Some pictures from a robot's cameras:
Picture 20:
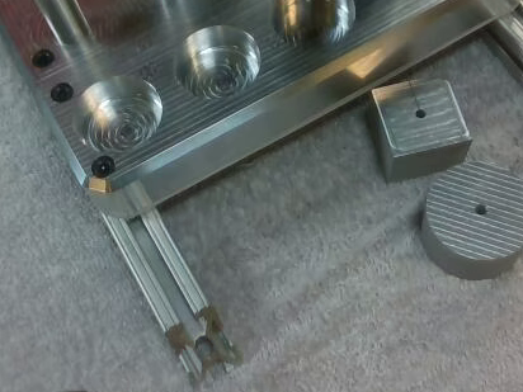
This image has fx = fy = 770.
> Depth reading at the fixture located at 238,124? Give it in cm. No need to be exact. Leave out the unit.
36
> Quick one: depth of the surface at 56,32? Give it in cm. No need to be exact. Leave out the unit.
37
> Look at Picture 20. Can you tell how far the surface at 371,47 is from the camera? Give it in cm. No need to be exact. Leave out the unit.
36
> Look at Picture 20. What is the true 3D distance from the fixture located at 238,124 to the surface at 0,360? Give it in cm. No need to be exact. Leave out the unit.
16
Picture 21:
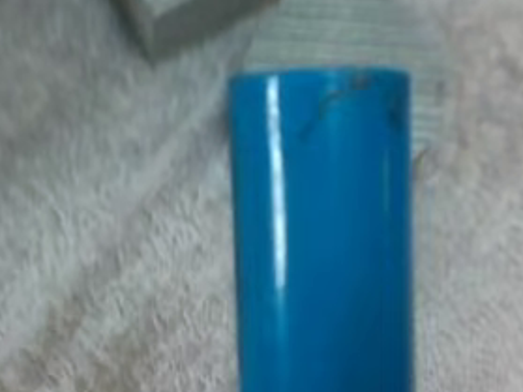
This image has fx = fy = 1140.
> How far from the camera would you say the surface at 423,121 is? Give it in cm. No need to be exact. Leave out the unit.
27
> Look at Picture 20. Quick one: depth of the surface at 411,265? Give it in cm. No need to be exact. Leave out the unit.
37
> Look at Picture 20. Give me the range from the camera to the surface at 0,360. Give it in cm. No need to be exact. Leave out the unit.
37
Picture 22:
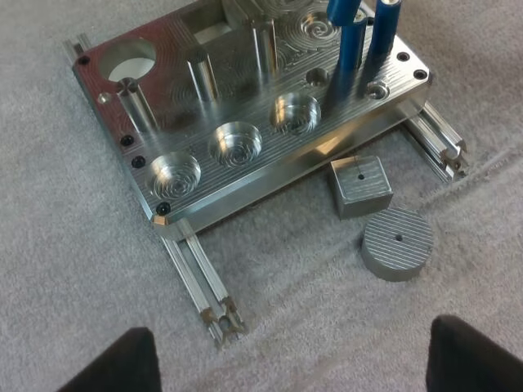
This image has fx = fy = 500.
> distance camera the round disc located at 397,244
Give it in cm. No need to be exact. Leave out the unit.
36
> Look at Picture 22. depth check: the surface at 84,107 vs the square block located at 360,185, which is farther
surface at 84,107
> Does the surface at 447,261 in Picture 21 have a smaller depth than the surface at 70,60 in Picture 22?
Yes
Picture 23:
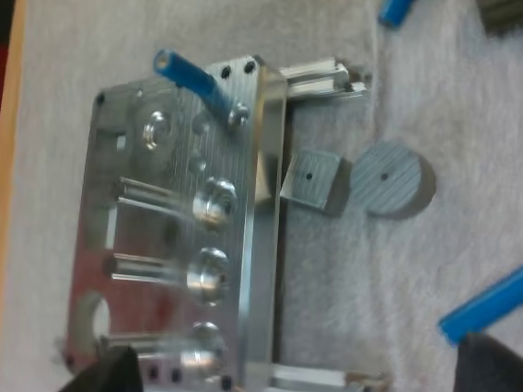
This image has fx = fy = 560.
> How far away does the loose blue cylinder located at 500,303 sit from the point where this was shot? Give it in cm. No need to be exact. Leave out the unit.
32
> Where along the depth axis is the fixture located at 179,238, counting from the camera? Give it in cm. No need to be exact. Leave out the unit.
42
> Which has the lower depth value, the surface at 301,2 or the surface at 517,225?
surface at 517,225
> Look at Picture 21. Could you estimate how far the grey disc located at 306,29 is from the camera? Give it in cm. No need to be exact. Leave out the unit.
27
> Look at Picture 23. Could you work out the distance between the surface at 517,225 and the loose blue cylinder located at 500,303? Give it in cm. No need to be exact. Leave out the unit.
5
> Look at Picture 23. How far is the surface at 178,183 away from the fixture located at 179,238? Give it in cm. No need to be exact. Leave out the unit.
4
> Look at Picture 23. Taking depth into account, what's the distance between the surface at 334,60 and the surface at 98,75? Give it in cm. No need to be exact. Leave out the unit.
30
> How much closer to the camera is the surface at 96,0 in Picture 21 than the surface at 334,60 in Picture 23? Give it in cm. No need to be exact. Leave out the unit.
11
